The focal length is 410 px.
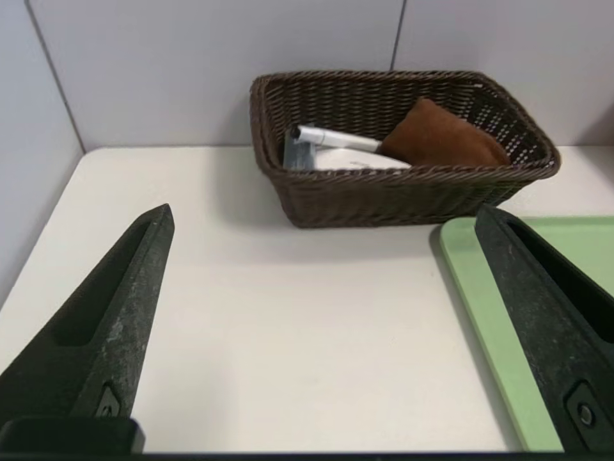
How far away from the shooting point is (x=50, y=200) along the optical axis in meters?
0.465

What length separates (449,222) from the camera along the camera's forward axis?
1.477ft

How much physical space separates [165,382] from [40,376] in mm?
285

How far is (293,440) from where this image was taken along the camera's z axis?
11.80 inches

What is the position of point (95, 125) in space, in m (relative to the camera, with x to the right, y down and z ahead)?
(-0.277, -0.138, 0.523)

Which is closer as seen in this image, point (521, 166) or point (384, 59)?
point (521, 166)

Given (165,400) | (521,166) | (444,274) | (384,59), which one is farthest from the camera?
(384,59)

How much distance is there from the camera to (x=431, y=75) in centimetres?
50.1

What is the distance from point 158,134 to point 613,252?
55.1 cm

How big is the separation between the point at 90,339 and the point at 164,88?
486 millimetres

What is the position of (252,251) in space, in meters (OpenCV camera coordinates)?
(-0.057, 0.022, 0.426)

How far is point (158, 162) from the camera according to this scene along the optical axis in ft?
1.723

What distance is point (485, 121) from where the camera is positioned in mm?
501

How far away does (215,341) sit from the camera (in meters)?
0.351

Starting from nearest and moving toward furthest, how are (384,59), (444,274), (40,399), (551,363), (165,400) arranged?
(40,399) < (551,363) < (165,400) < (444,274) < (384,59)

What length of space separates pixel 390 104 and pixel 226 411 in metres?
0.395

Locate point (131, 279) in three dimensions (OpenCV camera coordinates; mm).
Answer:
(-38, 10, 87)

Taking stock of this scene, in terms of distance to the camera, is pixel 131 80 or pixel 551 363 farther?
pixel 131 80

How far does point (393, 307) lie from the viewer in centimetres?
38.7

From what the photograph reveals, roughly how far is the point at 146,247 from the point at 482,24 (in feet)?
1.667

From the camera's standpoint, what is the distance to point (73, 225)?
1.438ft

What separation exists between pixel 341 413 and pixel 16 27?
0.484 m

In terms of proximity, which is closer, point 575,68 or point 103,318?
point 103,318
